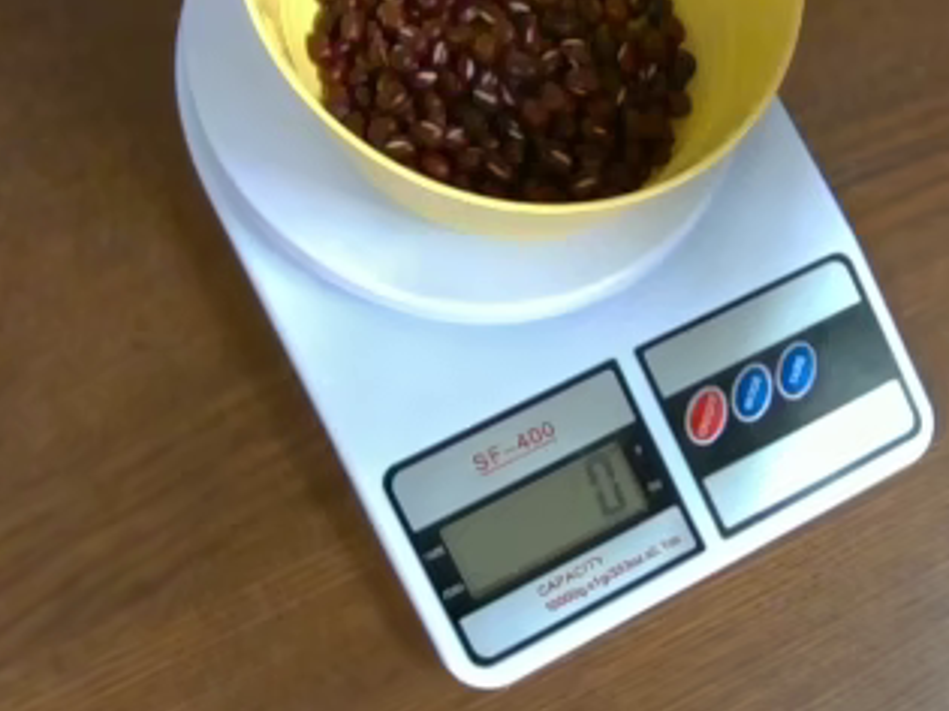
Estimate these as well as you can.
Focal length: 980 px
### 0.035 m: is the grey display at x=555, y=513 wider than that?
no

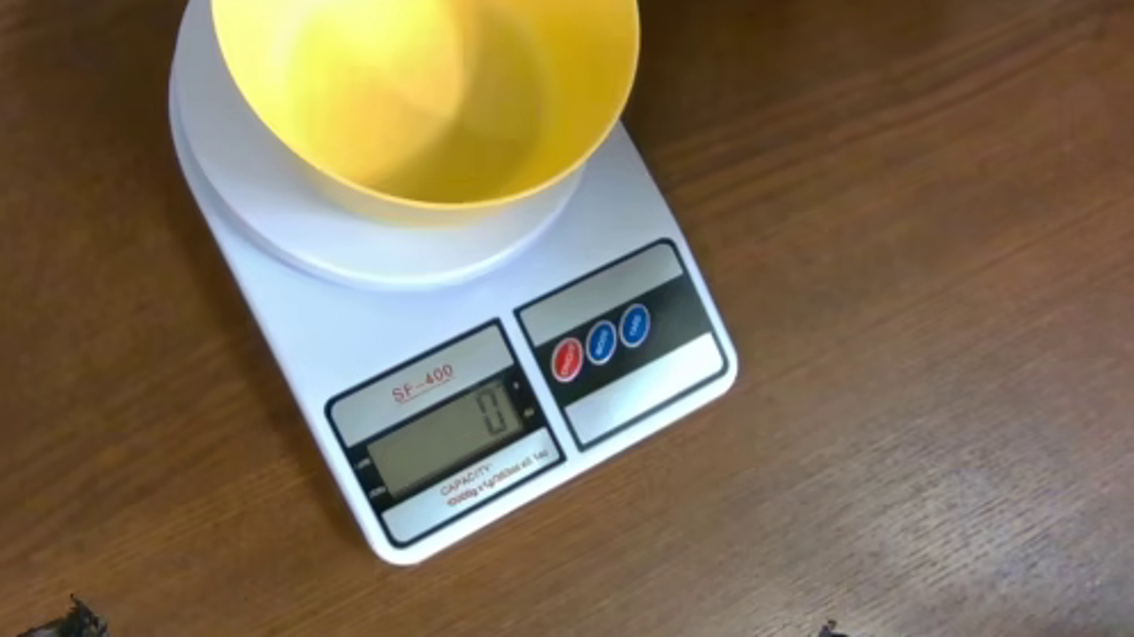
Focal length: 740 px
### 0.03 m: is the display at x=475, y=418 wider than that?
no

